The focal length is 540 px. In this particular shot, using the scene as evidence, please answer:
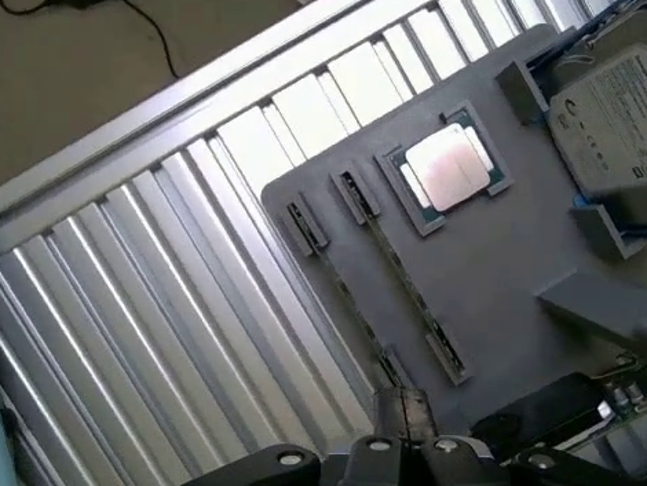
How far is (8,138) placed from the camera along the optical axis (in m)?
1.266

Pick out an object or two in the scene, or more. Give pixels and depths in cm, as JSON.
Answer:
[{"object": "processor chip", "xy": [446, 167], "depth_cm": 31.3}, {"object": "grey fixture tray", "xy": [508, 274], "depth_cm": 32.7}]

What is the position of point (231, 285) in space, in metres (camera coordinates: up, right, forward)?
(-0.027, -0.058, 0.349)

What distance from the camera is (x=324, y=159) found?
0.332 m

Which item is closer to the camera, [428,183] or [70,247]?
[428,183]

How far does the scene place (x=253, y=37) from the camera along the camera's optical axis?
0.338 metres

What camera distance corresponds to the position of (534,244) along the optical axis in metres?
0.326

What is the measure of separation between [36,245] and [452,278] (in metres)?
0.263

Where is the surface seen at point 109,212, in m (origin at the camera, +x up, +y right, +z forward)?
(0.019, -0.136, 0.353)

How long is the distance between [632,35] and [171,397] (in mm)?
320

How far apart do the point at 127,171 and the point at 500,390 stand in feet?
0.888

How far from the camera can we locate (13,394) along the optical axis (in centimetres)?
35.9

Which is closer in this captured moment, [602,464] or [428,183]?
[428,183]

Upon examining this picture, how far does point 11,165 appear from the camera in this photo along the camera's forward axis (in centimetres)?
126.8

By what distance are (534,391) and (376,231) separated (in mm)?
131

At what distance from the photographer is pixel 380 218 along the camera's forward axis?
330 millimetres

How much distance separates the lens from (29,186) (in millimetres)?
348

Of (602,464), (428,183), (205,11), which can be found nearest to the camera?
(428,183)
